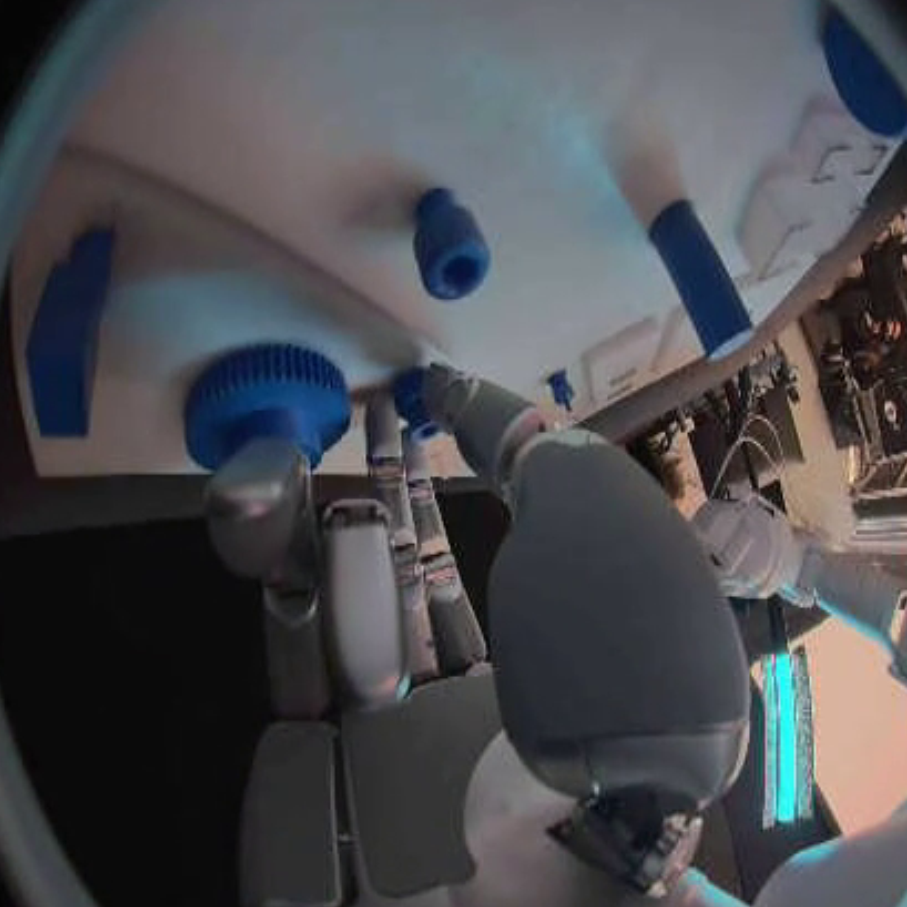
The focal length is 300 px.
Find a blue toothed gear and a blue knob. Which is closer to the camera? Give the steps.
Blue toothed gear: at (269, 402), depth ~ 7.7 cm
Blue knob: at (449, 242), depth ~ 4.9 cm
Comparison: 4.9 < 7.7
Closer to the camera: blue knob
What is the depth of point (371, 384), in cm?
11.6
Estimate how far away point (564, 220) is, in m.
0.073
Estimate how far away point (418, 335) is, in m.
0.101
